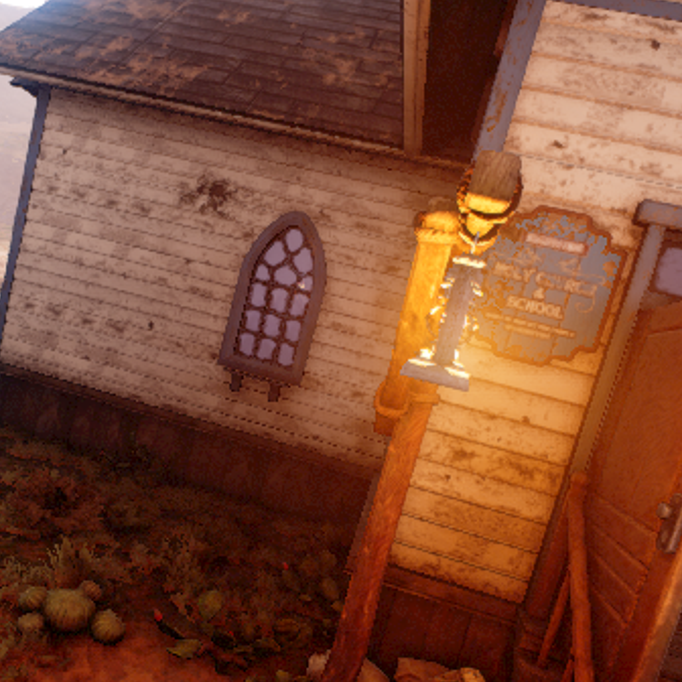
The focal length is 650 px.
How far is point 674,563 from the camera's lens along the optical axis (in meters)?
2.93

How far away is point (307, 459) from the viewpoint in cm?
864

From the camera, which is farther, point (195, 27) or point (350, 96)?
point (195, 27)

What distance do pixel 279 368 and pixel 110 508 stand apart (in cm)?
305

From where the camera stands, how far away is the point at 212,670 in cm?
424

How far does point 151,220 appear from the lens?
9.12 m

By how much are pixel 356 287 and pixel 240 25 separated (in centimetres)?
469

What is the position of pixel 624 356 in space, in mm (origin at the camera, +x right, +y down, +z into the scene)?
(1852, 135, 4517)

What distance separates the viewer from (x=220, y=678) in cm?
417

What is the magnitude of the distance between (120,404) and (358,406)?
335 centimetres

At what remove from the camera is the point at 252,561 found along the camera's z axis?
6560 millimetres

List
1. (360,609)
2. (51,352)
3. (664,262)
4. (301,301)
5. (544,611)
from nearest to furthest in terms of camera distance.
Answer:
(360,609) → (544,611) → (51,352) → (664,262) → (301,301)

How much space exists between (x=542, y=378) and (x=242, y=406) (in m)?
5.11

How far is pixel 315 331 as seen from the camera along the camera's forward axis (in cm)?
882

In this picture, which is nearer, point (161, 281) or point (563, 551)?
point (563, 551)

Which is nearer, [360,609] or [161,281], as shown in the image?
[360,609]

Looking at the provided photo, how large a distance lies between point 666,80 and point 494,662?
4116 millimetres

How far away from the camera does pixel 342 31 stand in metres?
10.6

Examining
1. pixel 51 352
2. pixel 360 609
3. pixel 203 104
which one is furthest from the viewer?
pixel 51 352

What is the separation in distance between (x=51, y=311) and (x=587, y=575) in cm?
801

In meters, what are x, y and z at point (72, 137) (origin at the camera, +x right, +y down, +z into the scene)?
(-3.81, -2.81, 9.29)

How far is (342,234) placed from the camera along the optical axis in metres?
8.84

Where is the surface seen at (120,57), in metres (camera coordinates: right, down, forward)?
(-3.06, -3.82, 9.28)
